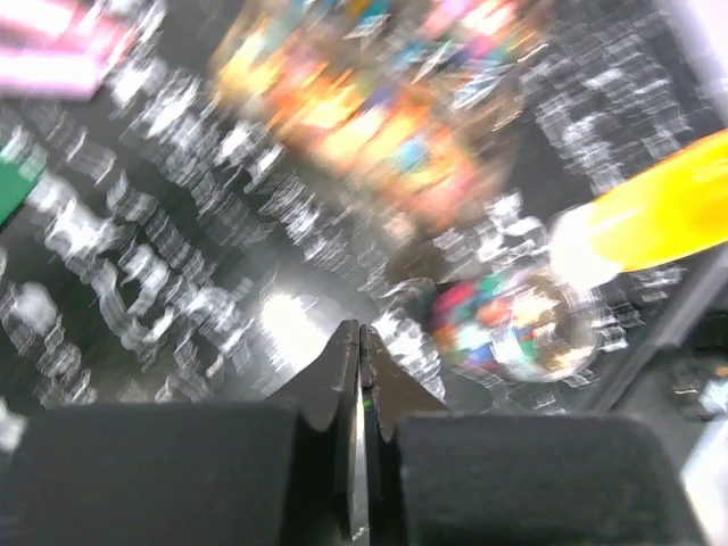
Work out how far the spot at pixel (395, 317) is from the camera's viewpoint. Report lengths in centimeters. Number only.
37.7
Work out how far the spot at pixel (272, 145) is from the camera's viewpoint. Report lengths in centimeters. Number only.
35.3
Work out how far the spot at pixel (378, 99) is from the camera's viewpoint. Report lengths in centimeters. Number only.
36.6
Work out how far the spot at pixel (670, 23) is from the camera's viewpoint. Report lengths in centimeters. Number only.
54.0
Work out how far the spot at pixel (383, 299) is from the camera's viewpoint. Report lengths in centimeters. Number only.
37.4
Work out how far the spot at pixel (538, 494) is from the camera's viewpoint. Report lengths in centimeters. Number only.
3.0
